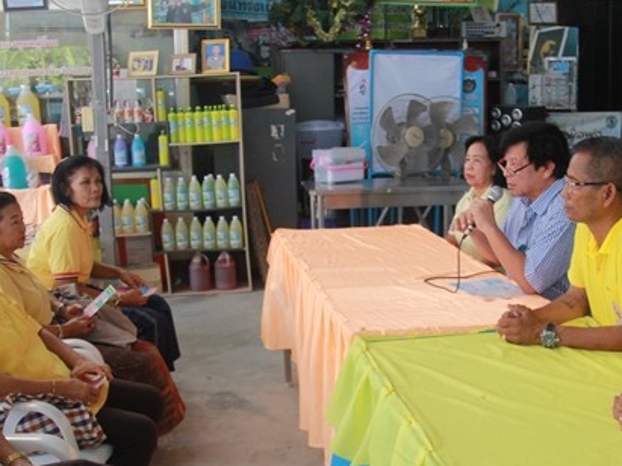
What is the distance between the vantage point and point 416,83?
614cm

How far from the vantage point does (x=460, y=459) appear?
4.39ft

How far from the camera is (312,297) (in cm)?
268

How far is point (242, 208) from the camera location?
5.59 metres

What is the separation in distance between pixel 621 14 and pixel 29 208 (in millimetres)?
5612

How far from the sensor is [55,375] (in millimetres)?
2408

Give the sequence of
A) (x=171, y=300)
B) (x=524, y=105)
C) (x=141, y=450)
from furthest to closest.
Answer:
(x=524, y=105) > (x=171, y=300) > (x=141, y=450)

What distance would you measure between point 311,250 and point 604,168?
151cm

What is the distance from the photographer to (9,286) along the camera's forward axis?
2.61m

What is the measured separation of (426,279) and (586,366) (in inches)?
39.6

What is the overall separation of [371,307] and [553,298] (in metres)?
0.63

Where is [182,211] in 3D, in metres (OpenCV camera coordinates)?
(-0.88, -0.15, 5.54)

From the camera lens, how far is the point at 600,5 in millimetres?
7403

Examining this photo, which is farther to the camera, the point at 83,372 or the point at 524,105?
the point at 524,105

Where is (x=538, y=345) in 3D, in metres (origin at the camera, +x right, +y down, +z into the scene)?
(0.56, 0.28, 1.93)

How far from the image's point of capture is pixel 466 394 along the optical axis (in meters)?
1.63

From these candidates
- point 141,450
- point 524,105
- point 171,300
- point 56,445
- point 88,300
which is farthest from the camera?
point 524,105

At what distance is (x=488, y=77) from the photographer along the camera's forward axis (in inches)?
267

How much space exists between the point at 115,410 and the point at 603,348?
4.80 ft

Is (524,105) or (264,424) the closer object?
(264,424)

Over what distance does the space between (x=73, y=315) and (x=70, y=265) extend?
0.32 metres

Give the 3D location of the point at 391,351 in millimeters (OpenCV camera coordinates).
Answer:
(194, 286, 1907)

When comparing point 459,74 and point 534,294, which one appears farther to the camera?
point 459,74
